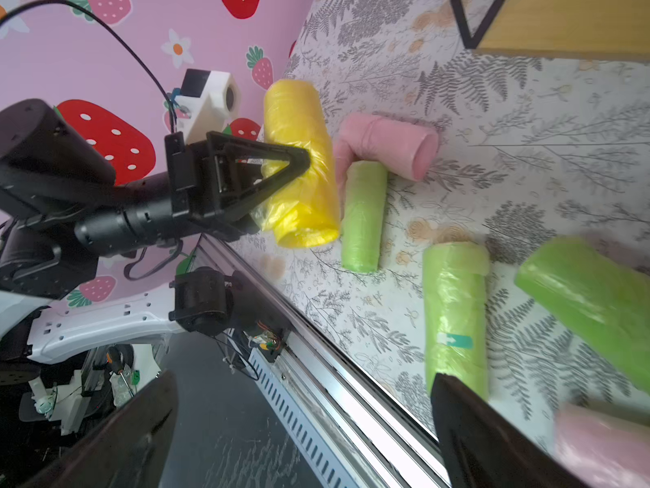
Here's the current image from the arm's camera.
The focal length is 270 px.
Prompt: the depth at the surface at [614, 146]?
(a) 7 cm
(b) 52 cm
(c) 27 cm
(d) 14 cm
Response: (c) 27 cm

Prompt: How far away from the viewer does the surface at [279, 65] sit?
(a) 69 cm
(b) 49 cm
Response: (a) 69 cm

Prompt: Along the viewing direction, how far away is the surface at [50, 165]?
(a) 29 cm
(b) 16 cm
Response: (b) 16 cm

Prompt: Seen from the camera, which is farther off, the surface at [239, 359] or the surface at [333, 412]?
(a) the surface at [333, 412]
(b) the surface at [239, 359]
Response: (b) the surface at [239, 359]

Prompt: Report the point-to-point distance between the surface at [50, 165] and the surface at [614, 146].
(a) 30 cm
(b) 45 cm
(c) 21 cm
(d) 14 cm
Response: (b) 45 cm

Prompt: how far away is the surface at [74, 327] from the camera in this shot
(a) 22 cm
(b) 33 cm
(c) 48 cm
Response: (b) 33 cm

